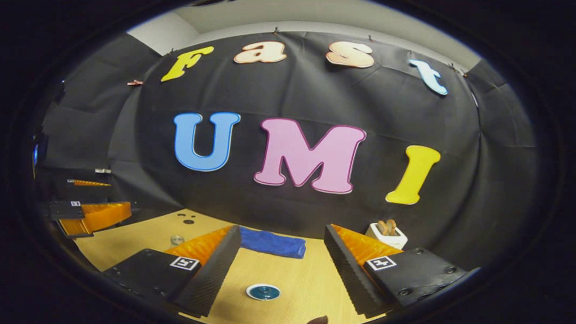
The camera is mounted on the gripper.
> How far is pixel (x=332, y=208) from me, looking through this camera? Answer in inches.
That's 27.0 inches.
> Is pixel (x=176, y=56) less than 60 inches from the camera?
yes
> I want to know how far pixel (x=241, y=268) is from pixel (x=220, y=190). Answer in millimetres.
Just about 429 millimetres.
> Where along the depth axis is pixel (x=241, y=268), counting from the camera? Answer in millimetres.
Pixel (x=241, y=268) sits about 474 millimetres away.
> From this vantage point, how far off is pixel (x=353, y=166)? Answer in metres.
Estimated at 0.657 metres.
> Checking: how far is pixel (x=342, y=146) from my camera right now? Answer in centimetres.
Approximately 66.4 centimetres.
